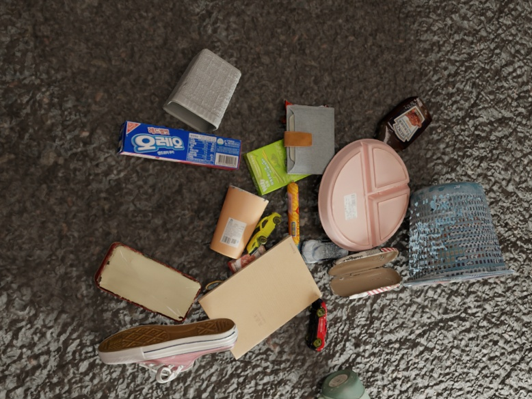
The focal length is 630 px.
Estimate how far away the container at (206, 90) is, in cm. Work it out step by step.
Edges: (225, 60), (185, 123)
Real size ≈ 13.2 cm
Size in the image = √((225 − 185)² + (123 − 60)²) = 75 px
Distance = focal length × real size ÷ size in the image = 630 × 13.2 ÷ 75 = 110.9 cm
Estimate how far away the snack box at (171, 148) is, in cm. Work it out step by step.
Edges: (120, 136), (240, 154)
Real size ≈ 21.5 cm
Size in the image = √((240 − 120)² + (154 − 136)²) = 121 px
Distance = focal length × real size ÷ size in the image = 630 × 21.5 ÷ 121 = 111.9 cm
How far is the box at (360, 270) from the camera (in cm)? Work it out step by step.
Edges: (330, 288), (398, 273)
Real size ≈ 14.3 cm
Size in the image = √((398 − 330)² + (288 − 273)²) = 70 px
Distance = focal length × real size ÷ size in the image = 630 × 14.3 ÷ 70 = 128.7 cm
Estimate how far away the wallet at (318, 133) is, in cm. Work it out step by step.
Edges: (308, 105), (308, 174)
Real size ≈ 13.1 cm
Size in the image = 174 − 105 = 69 px
Distance = focal length × real size ÷ size in the image = 630 × 13.1 ÷ 69 = 119.6 cm
